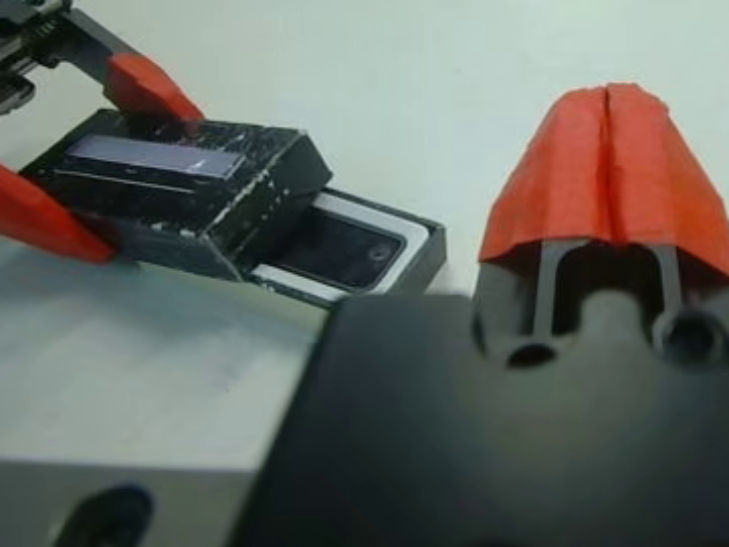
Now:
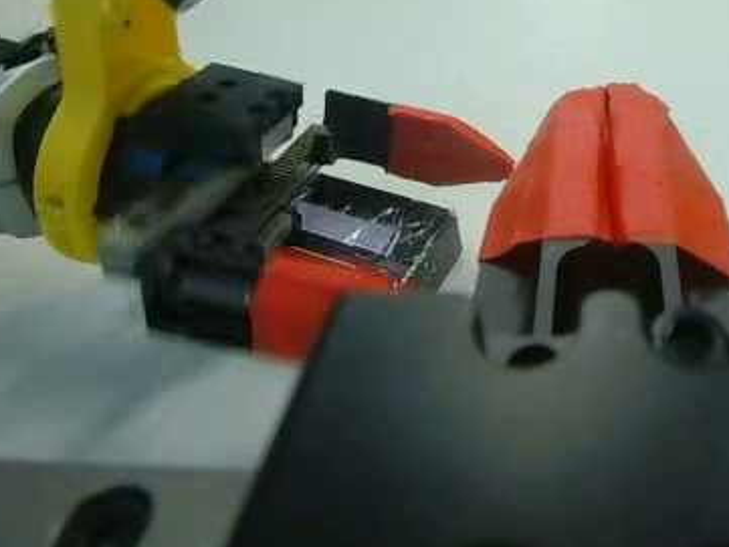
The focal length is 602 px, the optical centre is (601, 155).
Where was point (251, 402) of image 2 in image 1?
[235, 405]
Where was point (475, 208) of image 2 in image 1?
[468, 205]
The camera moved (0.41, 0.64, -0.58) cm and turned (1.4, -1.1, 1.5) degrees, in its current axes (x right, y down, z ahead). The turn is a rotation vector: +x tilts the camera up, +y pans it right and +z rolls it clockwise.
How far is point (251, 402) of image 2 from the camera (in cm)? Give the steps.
In image 1: (235, 405)
Lens distortion: small
With the camera's turn undone = (235, 405) rotated by (-1.4, 1.1, -1.5) degrees = (254, 429)
Parallax in y = 429 − 402 = 27 px
Pixels from centre = 429 − 155 = 274 px
Depth = (focal length × move down − pixels from centre × move ahead) ÷ parallax = (602 × 0.64 − 274 × (-0.58)) ÷ 27 = (385.28 − (-158.92)) ÷ 27 = 544.2 ÷ 27 = 20.2 cm
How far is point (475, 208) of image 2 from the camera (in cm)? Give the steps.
In image 1: (468, 205)
Lens distortion: small
With the camera's turn undone = (468, 205) rotated by (-1.4, 1.1, -1.5) degrees = (481, 223)
Parallax in y = 223 − 208 = 15 px
Pixels from centre = 223 − 155 = 68 px
Depth = (focal length × move down − pixels from centre × move ahead) ÷ parallax = (602 × 0.64 − 68 × (-0.58)) ÷ 15 = (385.28 − (-39.44)) ÷ 15 = 424.72 ÷ 15 = 28.3 cm
